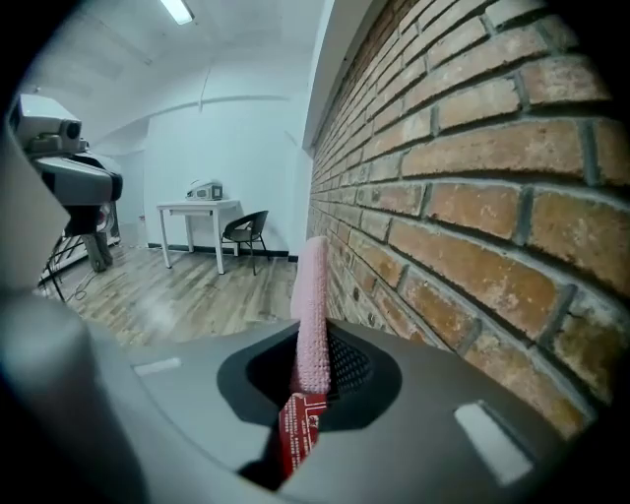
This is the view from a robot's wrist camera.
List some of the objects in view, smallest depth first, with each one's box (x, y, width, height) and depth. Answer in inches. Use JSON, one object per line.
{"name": "white table", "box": [157, 199, 82, 76], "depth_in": 48.2}
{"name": "white machine", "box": [186, 180, 36, 21], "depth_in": 52.6}
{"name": "black chair", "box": [221, 211, 50, 65], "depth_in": 71.3}

